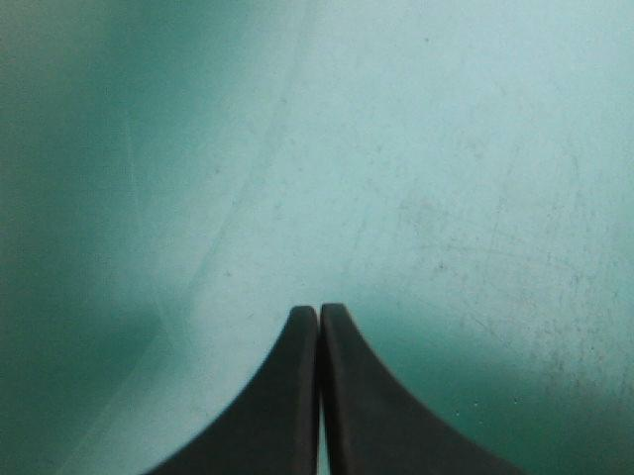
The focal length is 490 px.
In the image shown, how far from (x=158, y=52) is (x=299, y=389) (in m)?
0.207

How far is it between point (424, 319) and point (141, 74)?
0.659ft

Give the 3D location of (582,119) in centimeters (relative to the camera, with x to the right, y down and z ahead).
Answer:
(20.5, -7.2, 37.6)

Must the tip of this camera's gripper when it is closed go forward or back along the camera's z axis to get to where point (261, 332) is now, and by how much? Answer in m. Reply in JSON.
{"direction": "forward", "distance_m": 0.122}

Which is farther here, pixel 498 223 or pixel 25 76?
pixel 498 223

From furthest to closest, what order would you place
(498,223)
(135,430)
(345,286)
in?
(498,223), (345,286), (135,430)

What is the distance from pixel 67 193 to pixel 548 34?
35.0 centimetres

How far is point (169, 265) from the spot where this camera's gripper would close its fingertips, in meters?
0.128

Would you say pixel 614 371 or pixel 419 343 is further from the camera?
pixel 614 371

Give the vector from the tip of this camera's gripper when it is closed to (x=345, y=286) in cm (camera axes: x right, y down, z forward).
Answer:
(1.6, 0.8, 14.6)

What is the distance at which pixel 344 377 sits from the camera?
83mm

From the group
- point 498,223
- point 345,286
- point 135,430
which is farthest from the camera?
point 498,223

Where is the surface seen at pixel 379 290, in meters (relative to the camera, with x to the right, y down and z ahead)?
(0.038, 0.043, 0.275)

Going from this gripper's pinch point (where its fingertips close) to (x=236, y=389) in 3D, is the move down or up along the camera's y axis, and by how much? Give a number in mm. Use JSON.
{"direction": "down", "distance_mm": 52}

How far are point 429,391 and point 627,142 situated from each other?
0.269 m

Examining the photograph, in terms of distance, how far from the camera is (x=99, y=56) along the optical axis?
0.752 feet

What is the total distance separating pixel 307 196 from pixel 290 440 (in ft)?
0.666

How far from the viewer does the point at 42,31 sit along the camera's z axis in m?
0.220

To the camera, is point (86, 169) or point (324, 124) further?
point (324, 124)

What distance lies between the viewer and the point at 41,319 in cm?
20.3

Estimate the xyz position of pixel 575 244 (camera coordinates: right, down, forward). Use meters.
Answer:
(0.185, 0.022, 0.350)

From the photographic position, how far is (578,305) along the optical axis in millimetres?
341

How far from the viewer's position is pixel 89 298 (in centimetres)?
21.2

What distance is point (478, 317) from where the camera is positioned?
0.302m

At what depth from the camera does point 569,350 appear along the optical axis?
33.0 cm

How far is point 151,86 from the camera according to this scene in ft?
0.778

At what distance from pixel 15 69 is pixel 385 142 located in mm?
190
